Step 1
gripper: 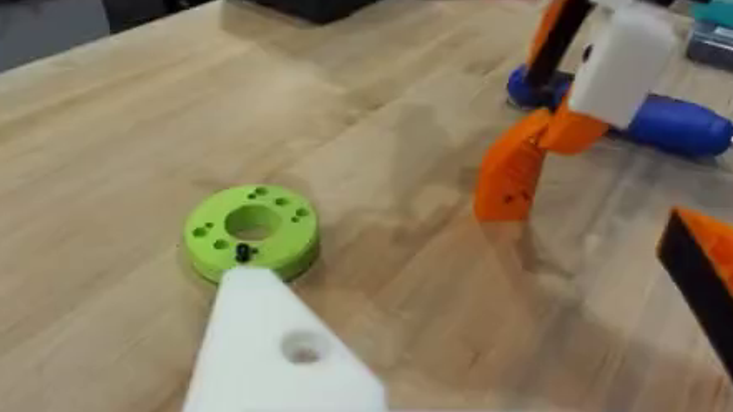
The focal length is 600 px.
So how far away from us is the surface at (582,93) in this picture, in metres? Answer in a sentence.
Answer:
I'd estimate 0.339m.
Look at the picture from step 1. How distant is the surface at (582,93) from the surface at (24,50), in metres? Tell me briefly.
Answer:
Just about 1.446m.
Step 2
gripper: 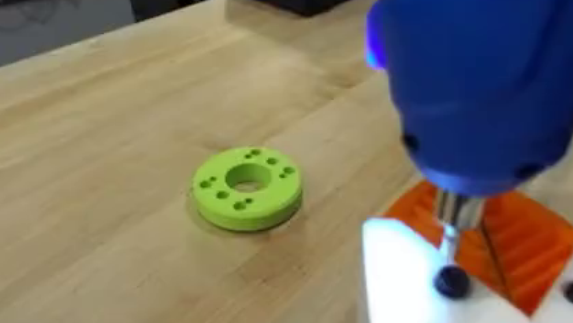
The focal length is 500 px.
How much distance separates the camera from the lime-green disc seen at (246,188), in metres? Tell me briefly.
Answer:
0.431m or so.
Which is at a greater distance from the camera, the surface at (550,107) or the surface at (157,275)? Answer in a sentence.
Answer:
The surface at (157,275) sits farther back.
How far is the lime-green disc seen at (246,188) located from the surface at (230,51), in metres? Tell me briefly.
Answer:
Around 0.269m, point to point.
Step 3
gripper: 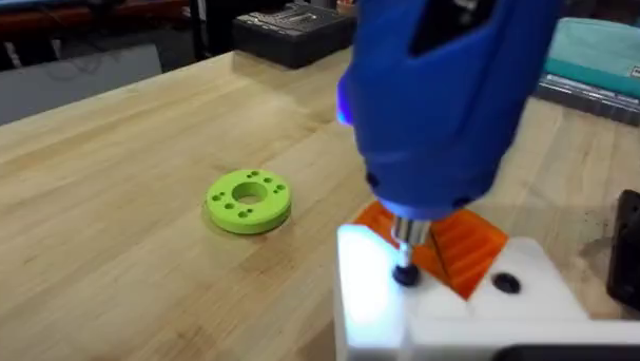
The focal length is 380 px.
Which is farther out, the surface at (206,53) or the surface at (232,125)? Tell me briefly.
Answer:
The surface at (206,53).
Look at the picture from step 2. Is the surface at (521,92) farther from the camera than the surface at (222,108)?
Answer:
no
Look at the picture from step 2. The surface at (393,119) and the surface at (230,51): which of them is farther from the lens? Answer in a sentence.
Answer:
The surface at (230,51), it's more distant.
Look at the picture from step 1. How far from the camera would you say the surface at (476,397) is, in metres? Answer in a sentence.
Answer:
That's 0.334m.
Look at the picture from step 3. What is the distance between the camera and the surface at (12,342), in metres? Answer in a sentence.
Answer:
It's about 0.286m away.
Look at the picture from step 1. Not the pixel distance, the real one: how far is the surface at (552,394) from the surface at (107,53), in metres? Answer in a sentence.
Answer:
They're about 0.548m apart.
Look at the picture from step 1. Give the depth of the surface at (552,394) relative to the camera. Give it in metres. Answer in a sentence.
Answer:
It's 0.339m away.
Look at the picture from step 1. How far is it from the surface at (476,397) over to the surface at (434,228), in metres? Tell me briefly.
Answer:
About 0.144m, straight-line.
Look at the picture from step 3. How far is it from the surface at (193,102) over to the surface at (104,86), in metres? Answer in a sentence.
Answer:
My estimate is 1.040m.
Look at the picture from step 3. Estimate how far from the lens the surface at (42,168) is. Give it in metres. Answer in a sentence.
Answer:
I'd say 0.448m.
